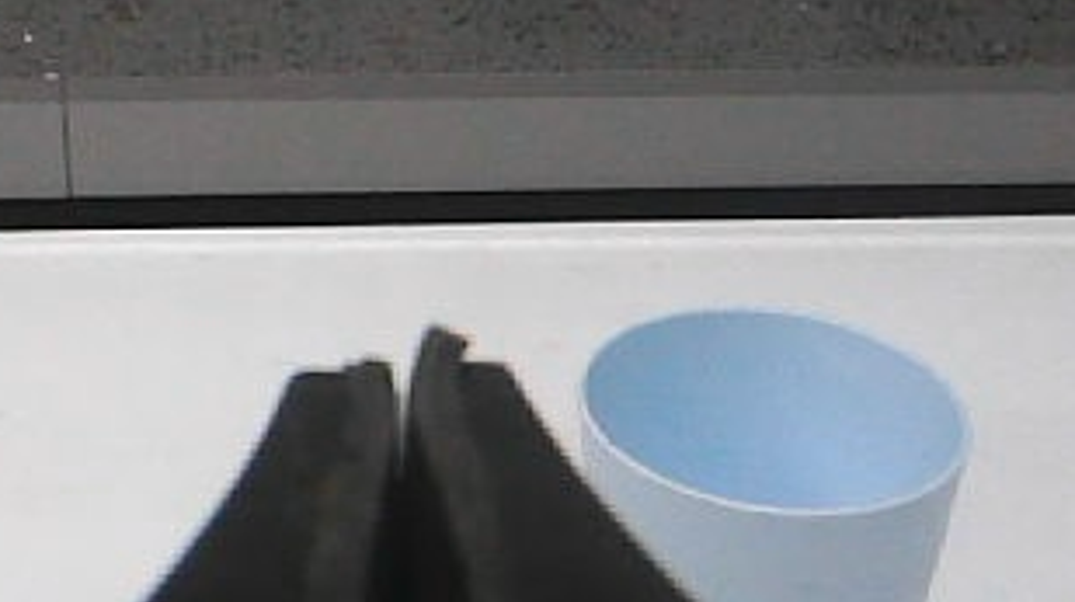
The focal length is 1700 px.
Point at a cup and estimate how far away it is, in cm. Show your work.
Location: (777, 513)
Edge pixels: (583, 453), (938, 554)
Apparent size = sqrt((938 - 583)**2 + (554 - 453)**2) = 369 px
True size ~ 6.8 cm
Depth = focal length * true size / apparent size = 1700 * 6.8 / 369 = 31.3 cm
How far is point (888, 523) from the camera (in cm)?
31.1
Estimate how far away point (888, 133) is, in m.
0.598
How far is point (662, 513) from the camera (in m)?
0.320
